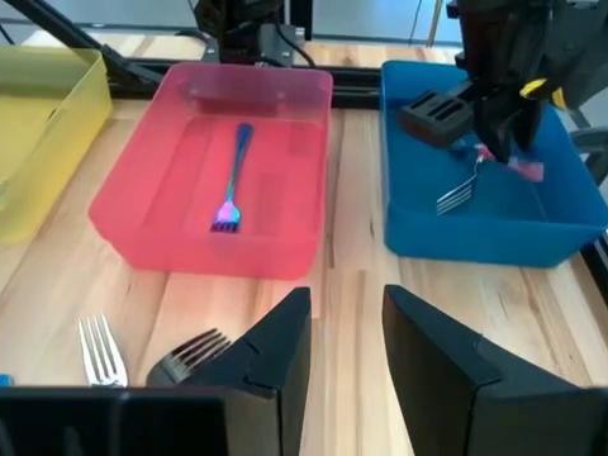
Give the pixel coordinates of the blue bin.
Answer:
(569, 215)

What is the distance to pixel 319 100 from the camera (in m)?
0.490

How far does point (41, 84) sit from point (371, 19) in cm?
155.3

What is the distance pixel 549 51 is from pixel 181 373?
1.104ft

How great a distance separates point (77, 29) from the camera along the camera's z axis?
49.2 centimetres

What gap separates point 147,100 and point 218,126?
0.116 m

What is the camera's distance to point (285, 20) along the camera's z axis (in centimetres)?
56.5

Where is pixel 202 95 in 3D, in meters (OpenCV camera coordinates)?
(-0.125, -0.163, 0.507)

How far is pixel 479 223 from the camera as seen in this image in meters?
0.332

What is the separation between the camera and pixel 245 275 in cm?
36.2

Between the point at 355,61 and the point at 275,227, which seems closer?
the point at 275,227

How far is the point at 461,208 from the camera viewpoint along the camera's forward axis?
1.390ft

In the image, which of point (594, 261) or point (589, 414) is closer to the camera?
point (589, 414)

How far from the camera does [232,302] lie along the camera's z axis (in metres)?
0.350

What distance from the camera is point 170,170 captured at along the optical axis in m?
0.453

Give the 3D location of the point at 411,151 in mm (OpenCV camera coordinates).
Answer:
(127, -90, 481)

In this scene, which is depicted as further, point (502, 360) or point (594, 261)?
point (594, 261)

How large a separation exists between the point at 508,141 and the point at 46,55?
0.528 m
